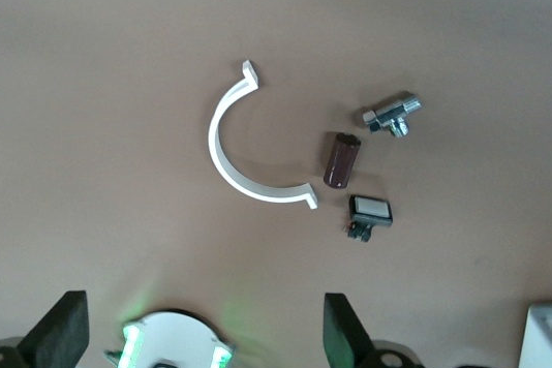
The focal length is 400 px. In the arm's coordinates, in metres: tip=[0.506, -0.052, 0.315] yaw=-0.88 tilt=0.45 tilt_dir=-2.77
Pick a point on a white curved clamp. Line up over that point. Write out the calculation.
White curved clamp: pixel (272, 194)
Going straight down, the gripper lands at: (263, 76)
Gap right in the image ≈ 0.016 m
Gap up in the image ≈ -0.151 m
Image right, in the arm's axes = (cos(yaw), sin(yaw)) = (cos(-0.88), sin(-0.88)) = (0.637, -0.771)
Image up, in the arm's axes = (-sin(yaw), cos(yaw)) = (0.771, 0.637)
Move = gap right · image right + gap up · image up = 0.016 · (0.637, -0.771) + (-0.151) · (0.771, 0.637) = (-0.106, -0.109) m
Target = tip + move = (0.506, -0.052) + (-0.106, -0.109) = (0.400, -0.161) m
Distance to move = √((-0.106)² + (-0.109)²) = 0.152 m
Lined up before moving (within 0.02 m)? 0.152 ≥ 0.02, so no
